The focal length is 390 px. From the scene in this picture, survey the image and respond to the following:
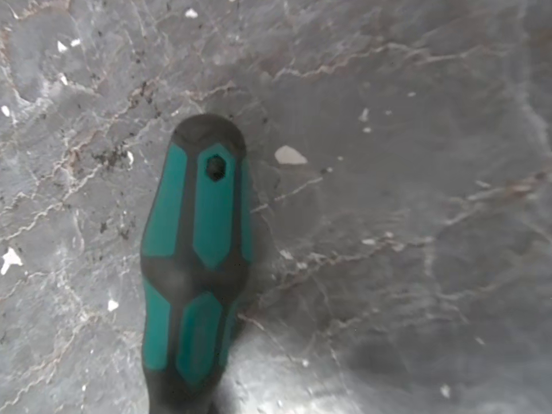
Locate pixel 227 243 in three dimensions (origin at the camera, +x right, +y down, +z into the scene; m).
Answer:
(-0.013, 0.009, 0.094)

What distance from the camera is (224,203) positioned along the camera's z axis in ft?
0.31

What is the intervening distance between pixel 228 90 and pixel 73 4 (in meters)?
0.06

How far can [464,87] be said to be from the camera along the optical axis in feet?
0.35

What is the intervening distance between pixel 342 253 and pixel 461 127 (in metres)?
0.04

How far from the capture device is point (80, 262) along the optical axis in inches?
5.12

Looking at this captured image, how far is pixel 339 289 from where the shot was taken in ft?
0.38

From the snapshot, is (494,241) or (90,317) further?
(90,317)

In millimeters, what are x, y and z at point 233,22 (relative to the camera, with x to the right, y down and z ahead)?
(-13, -51, 114)

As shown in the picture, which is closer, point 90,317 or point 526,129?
point 526,129

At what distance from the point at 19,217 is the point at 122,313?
53 mm

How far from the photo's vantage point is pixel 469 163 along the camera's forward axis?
0.11m

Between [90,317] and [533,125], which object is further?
[90,317]

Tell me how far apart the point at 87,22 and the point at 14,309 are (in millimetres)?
103

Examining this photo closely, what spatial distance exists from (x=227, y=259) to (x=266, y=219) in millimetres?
26

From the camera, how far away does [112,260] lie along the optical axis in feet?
0.42

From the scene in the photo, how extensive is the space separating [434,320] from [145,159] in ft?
0.32

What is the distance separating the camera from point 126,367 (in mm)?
130

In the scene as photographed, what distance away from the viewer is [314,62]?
0.366ft

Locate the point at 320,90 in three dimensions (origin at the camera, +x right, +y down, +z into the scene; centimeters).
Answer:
(1.2, -3.0, 11.2)

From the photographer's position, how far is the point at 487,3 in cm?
10.4
